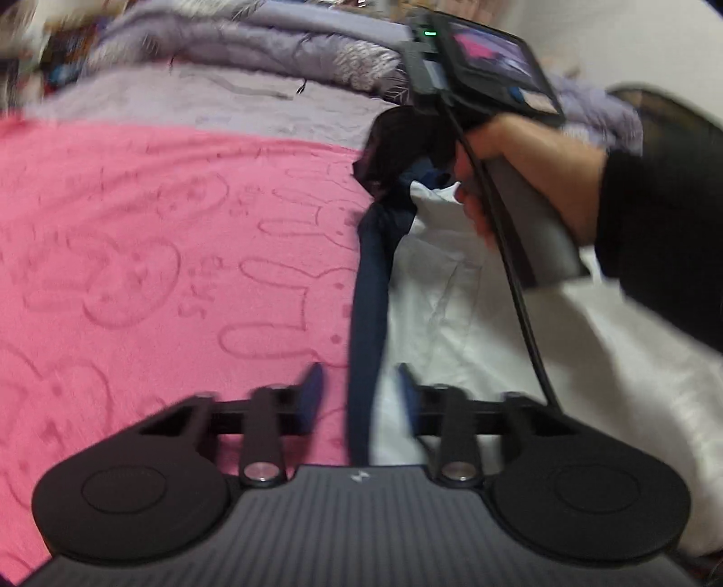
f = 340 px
- Going by depth from the camera, is pixel (x=143, y=379) the nearer one relative to pixel (x=600, y=378)? Answer yes or no.
- Yes
- Estimate the distance from the camera to the pink rabbit-print towel seen at (x=158, y=252). (in cm) Use a full sentence.
- The camera is 19.4 cm from the pink rabbit-print towel seen at (x=158, y=252).
- How far off is pixel (x=410, y=207) from whoever took this picture, in cm? Tell me briefly.
- 29.4 cm, roughly.
